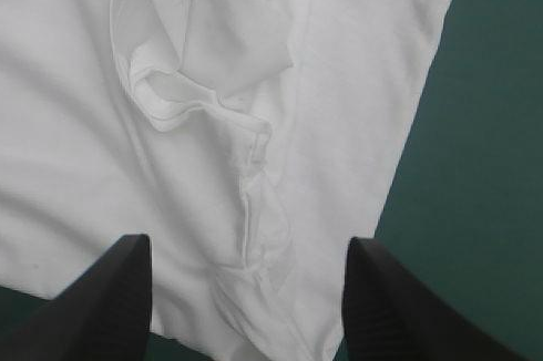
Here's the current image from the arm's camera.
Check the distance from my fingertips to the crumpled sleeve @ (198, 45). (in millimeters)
That's about 188 millimeters.
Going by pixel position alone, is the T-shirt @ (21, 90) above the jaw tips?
Yes.
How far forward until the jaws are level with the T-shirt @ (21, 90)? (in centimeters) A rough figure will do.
The T-shirt @ (21, 90) is 18 centimeters ahead.
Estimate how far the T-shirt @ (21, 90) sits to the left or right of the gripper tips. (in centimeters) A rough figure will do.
About 12 centimeters left.
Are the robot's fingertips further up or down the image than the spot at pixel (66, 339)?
The robot's fingertips are further up in the image.
